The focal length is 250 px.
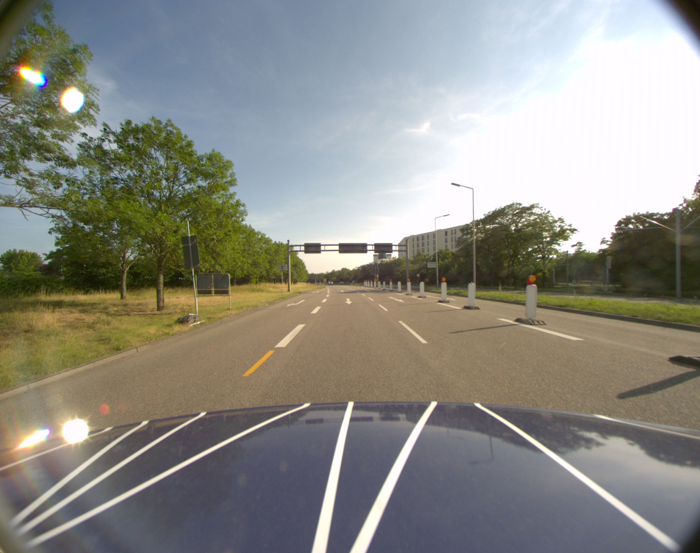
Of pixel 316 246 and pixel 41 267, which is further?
pixel 41 267

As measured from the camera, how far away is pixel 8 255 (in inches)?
2542

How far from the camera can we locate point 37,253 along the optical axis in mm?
68286

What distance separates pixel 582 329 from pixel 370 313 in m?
7.48

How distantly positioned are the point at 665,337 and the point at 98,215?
15.9 meters

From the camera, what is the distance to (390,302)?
55.8ft

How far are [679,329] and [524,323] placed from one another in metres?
3.38

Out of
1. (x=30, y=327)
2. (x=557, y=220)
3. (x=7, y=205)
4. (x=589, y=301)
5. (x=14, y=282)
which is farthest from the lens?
(x=557, y=220)

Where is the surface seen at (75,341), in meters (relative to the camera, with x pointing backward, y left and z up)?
(-7.46, 8.37, -1.88)

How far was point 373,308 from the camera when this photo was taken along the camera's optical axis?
45.9ft

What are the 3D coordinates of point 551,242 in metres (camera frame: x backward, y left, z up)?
(-32.34, -26.35, 4.86)

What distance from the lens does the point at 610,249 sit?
4015cm

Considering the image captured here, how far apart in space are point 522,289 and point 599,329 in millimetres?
27965

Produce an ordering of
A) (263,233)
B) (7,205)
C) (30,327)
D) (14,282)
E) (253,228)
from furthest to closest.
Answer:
1. (263,233)
2. (253,228)
3. (14,282)
4. (30,327)
5. (7,205)

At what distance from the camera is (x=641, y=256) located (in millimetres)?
34091

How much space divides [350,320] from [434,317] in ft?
11.2

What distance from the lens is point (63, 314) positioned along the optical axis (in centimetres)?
1182

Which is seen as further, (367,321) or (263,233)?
(263,233)

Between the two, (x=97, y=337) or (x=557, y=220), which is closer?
(x=97, y=337)

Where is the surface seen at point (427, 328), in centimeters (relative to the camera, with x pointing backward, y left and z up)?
(-802, -249, -160)

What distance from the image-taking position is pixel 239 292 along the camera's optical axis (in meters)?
26.9

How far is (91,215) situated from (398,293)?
22612 millimetres

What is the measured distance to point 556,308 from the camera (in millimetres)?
10545
